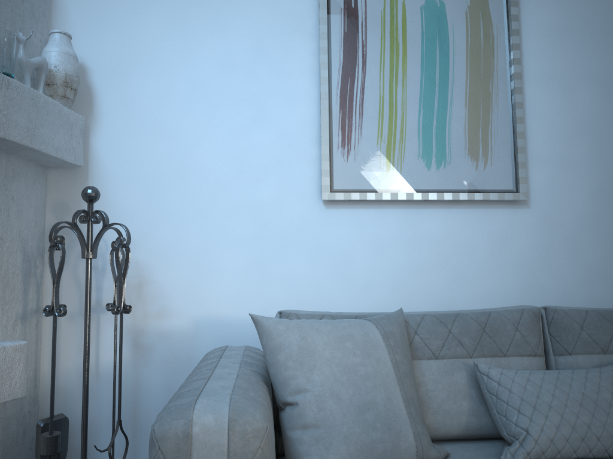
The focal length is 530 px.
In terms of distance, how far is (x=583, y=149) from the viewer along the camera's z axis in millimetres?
2565

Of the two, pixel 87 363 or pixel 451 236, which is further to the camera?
pixel 451 236

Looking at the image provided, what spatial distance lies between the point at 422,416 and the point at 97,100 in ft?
6.29

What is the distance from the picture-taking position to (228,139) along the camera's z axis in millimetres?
2433

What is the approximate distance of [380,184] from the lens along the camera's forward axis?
243 centimetres

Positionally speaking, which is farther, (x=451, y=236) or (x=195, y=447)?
(x=451, y=236)

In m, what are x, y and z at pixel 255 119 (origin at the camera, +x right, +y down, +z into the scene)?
(-0.23, -0.51, 2.45)

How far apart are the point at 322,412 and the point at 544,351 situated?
94cm

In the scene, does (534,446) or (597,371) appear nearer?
(534,446)

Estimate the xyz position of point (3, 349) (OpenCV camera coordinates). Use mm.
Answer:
(-1047, 417, 1833)

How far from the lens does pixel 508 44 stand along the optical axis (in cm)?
255

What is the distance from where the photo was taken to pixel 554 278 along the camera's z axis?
2493mm

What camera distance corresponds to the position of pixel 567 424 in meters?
1.51

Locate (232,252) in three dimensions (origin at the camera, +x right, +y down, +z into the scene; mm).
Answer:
(-332, 104, 2387)

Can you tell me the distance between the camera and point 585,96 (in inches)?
102

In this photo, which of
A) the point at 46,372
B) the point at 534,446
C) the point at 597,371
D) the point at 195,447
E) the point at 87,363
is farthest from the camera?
the point at 46,372

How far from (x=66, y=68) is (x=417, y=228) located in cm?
168

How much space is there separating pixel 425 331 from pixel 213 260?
103 cm

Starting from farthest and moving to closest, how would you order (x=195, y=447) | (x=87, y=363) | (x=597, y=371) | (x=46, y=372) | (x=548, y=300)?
1. (x=548, y=300)
2. (x=46, y=372)
3. (x=87, y=363)
4. (x=597, y=371)
5. (x=195, y=447)

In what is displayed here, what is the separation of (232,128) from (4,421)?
1.50 meters

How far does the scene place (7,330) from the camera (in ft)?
6.65

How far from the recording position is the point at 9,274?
2048mm

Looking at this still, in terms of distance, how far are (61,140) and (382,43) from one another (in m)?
1.49
